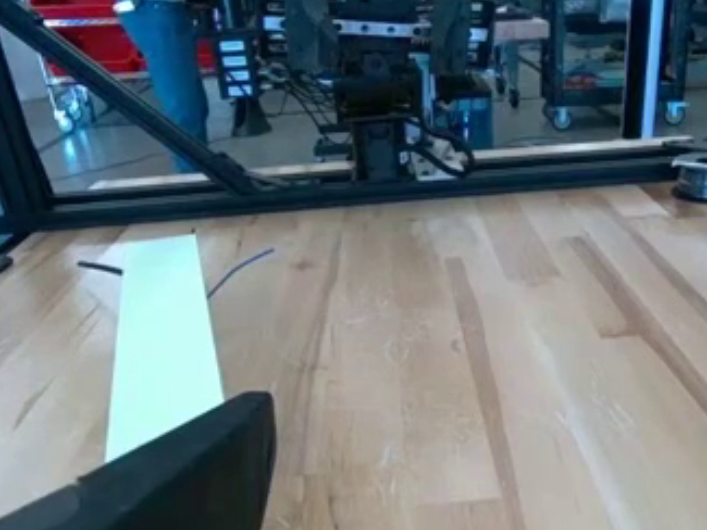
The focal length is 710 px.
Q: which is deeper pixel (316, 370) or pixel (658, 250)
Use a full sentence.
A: Of pixel (316, 370) and pixel (658, 250), the camera is farther from pixel (658, 250).
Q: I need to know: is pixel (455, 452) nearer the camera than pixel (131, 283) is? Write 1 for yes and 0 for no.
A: 1
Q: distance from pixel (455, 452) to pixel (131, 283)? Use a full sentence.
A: The vector from pixel (455, 452) to pixel (131, 283) has a length of 235 mm.
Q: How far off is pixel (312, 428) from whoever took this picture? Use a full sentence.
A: Along the camera's viewing axis, pixel (312, 428) is 385 mm out.
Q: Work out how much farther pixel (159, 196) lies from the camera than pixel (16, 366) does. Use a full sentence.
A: Depth-wise, pixel (159, 196) exceeds pixel (16, 366) by 311 mm.
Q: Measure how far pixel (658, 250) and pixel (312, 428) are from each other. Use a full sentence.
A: The segment joining pixel (658, 250) and pixel (312, 428) has a length of 333 mm.
